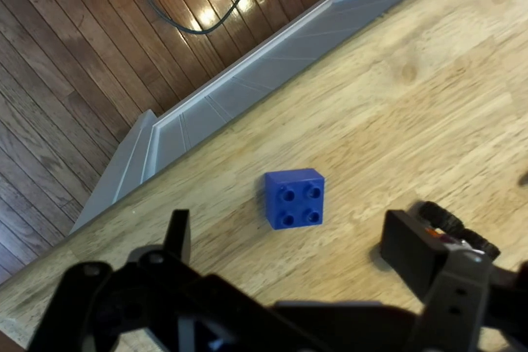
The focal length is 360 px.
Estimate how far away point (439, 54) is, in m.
0.219
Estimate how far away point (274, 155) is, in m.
0.224
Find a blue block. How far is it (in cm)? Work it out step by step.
Location: (294, 186)
Opposite edges: (292, 170), (297, 226)
Size in the image = √((297 − 292)² + (226 − 170)²) = 56 px
Real size ≈ 3.4 cm
Depth = focal length × real size / size in the image = 360 × 3.4 / 56 = 21.9 cm
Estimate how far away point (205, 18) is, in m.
1.021
